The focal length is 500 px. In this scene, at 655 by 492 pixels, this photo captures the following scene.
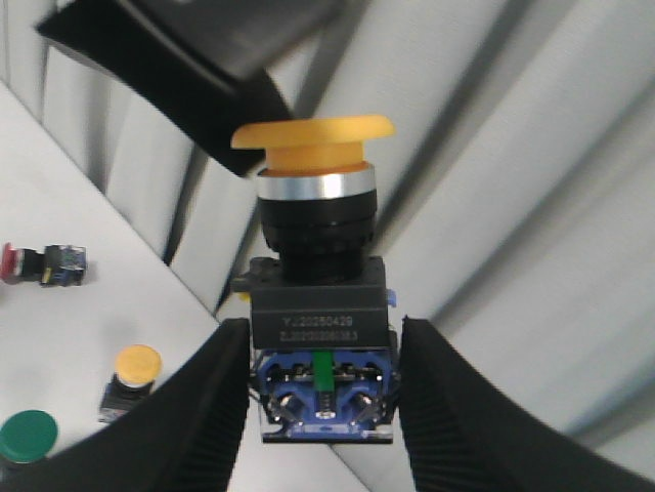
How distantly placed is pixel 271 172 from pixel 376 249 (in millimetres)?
349

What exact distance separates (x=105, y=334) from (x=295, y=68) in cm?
33.7

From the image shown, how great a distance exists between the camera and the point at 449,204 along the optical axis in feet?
1.198

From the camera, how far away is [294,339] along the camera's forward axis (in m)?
0.110

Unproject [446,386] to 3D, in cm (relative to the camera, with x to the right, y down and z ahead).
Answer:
(2.0, 2.5, 8.4)

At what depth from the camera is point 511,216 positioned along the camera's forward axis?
1.192ft

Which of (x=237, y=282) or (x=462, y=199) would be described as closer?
(x=237, y=282)

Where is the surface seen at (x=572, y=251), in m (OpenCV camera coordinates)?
(0.164, 0.012, 0.336)

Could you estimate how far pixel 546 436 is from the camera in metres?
0.070

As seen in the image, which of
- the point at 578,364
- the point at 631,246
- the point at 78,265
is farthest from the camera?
the point at 78,265

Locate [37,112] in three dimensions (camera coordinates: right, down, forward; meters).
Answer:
(-0.409, -0.173, 0.725)

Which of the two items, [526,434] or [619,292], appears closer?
[526,434]

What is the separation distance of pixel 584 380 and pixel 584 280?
0.080m

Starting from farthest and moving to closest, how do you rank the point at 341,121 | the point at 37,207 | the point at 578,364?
the point at 37,207 → the point at 578,364 → the point at 341,121

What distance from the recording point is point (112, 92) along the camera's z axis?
63.1 centimetres

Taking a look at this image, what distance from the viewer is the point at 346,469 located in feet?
1.784

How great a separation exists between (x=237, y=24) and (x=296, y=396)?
0.089 m

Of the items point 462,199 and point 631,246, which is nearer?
point 631,246

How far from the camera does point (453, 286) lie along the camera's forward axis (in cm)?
40.9

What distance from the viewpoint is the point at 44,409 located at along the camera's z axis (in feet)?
1.485

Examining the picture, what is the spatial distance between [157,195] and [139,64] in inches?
19.62

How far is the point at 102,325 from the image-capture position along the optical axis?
0.540m

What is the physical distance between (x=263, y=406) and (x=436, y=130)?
1.024 ft
